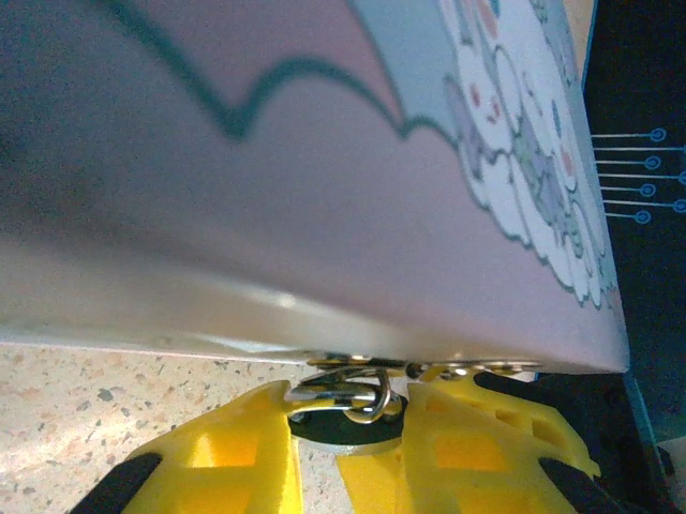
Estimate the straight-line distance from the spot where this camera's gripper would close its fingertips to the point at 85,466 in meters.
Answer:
0.085

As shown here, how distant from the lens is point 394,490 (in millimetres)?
97

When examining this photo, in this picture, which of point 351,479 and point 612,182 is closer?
point 351,479

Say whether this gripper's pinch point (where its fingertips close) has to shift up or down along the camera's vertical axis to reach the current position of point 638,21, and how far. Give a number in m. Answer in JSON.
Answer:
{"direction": "up", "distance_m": 0.353}

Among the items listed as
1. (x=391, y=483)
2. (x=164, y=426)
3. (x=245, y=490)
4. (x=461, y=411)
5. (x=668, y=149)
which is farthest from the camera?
(x=668, y=149)

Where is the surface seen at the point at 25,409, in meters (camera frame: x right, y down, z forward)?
(-0.081, 0.039, 0.106)

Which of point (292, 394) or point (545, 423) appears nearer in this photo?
point (292, 394)

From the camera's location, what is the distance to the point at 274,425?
7.2 cm

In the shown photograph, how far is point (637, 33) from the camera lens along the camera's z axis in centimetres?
56.3

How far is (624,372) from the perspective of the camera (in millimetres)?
140

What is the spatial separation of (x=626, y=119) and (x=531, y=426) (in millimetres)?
618

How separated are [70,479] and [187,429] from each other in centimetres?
7.7

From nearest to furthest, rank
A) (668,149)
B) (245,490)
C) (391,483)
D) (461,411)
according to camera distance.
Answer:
1. (245,490)
2. (461,411)
3. (391,483)
4. (668,149)

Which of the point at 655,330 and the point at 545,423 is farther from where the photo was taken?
the point at 655,330

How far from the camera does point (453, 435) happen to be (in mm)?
70

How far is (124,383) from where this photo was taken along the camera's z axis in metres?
0.125

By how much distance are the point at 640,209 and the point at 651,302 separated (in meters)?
0.128

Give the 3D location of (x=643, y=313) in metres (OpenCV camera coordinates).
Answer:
(0.413, 0.078, 0.566)

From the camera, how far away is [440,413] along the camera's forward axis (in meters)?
0.078

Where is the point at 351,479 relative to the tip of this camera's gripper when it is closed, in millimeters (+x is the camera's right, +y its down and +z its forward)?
(1, 24, 15)

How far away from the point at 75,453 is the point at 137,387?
2.3 centimetres

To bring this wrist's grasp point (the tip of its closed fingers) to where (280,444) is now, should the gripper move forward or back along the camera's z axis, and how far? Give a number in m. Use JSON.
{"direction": "back", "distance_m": 0.024}

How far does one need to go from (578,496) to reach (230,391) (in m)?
0.129

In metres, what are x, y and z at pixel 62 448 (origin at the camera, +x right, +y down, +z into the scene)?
(-0.077, 0.053, 0.114)

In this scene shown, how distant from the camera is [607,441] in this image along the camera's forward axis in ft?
0.422

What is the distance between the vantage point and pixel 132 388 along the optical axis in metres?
0.127

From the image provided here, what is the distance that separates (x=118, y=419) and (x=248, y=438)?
0.258 feet
